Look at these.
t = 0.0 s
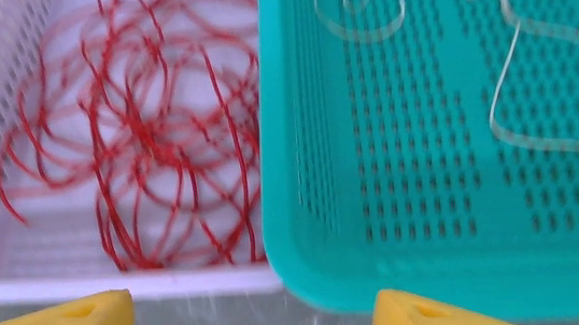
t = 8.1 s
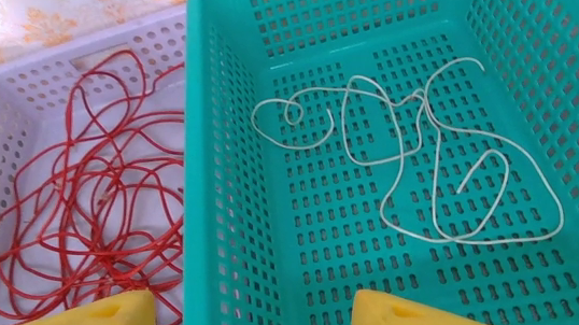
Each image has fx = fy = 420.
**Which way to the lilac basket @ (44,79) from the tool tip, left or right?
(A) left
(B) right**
A

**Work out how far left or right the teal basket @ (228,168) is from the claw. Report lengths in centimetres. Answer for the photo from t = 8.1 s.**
left 1.7 centimeters

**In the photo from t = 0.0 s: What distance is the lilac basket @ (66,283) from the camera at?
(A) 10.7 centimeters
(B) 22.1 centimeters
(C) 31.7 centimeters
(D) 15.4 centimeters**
B

